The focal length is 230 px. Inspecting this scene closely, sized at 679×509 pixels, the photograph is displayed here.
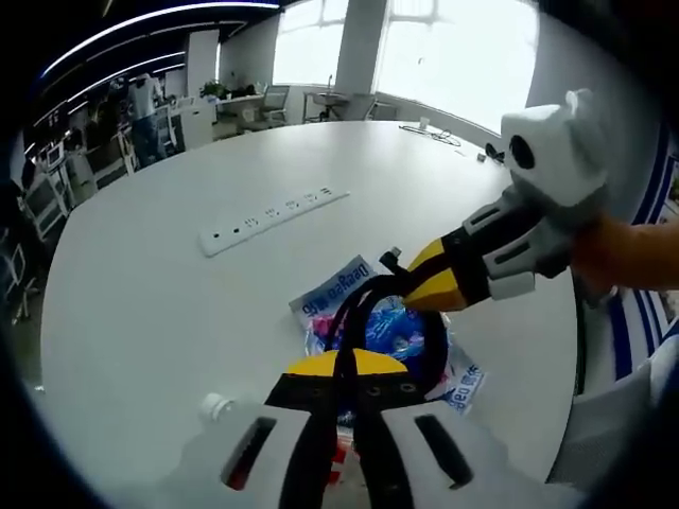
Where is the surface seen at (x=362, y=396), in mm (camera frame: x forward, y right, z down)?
(66, 6, 50)

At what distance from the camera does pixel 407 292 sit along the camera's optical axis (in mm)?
164

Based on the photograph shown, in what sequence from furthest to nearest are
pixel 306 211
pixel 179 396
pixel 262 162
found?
pixel 262 162 → pixel 306 211 → pixel 179 396

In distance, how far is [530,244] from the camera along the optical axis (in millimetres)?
104

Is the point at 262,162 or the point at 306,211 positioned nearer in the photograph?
the point at 306,211

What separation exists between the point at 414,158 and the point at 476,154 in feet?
2.458

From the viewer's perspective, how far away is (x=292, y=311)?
23.6 centimetres

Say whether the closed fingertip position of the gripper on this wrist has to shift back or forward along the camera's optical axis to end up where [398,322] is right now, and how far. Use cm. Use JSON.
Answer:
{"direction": "forward", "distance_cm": 8.9}

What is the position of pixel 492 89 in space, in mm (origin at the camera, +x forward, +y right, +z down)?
(1372, 1420, -1571)

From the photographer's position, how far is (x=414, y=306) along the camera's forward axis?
0.512 feet

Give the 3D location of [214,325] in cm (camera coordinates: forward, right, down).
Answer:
(20.6, -14.4, 8.0)

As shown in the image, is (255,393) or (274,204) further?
(274,204)

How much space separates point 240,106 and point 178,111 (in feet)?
3.386

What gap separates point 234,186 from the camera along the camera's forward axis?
424 millimetres

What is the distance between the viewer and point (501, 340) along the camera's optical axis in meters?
0.231

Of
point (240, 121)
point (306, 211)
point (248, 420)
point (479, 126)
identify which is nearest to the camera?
point (248, 420)

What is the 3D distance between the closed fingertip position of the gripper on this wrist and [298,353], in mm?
102

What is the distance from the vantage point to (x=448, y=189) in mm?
558

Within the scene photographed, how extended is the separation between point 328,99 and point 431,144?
206.5 centimetres

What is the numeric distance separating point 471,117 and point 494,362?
2.390 meters

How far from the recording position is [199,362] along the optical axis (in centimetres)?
17.0

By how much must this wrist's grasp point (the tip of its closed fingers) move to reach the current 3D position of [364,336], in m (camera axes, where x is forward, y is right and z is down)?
(0.018, 0.015, 0.007)

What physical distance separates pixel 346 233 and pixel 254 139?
60.8cm

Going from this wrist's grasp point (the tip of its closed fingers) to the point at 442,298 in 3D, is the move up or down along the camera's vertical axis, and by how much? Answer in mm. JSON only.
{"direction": "up", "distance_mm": 19}

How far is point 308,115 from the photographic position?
8.907 ft

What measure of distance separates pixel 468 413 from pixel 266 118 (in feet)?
9.966
